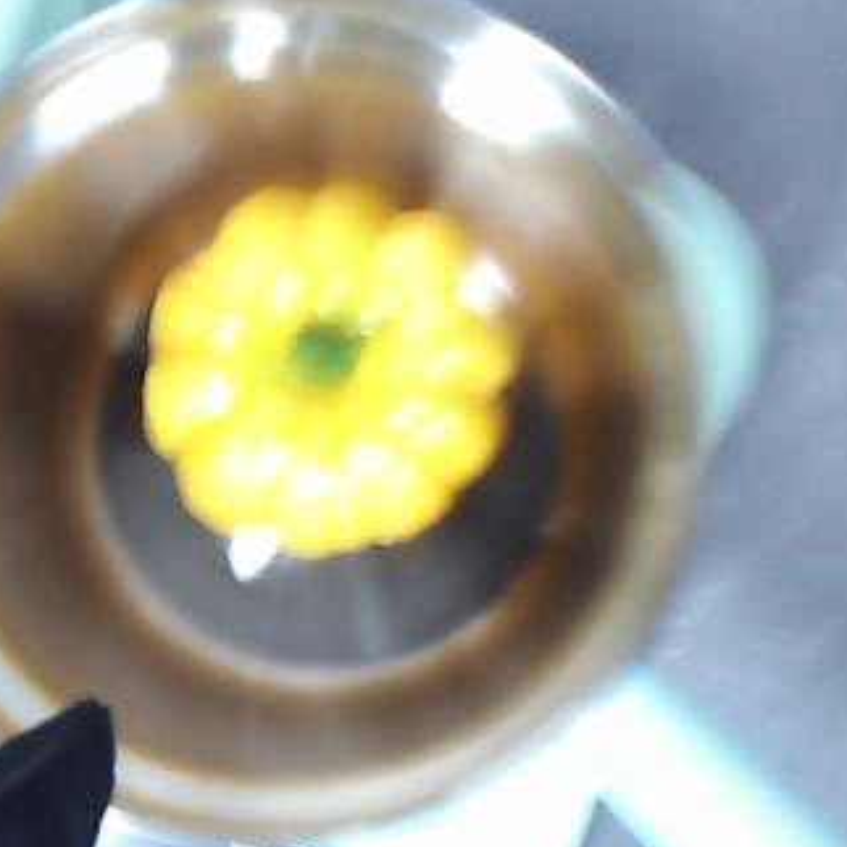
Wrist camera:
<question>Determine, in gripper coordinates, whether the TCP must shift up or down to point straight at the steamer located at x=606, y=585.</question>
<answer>Move down.</answer>
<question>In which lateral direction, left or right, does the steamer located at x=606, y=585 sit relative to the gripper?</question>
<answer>I'm going with right.</answer>
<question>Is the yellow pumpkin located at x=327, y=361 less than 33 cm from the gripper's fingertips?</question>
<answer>yes</answer>
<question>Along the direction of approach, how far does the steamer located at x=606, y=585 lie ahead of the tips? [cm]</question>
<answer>Roughly 9.9 cm ahead of the tips.</answer>
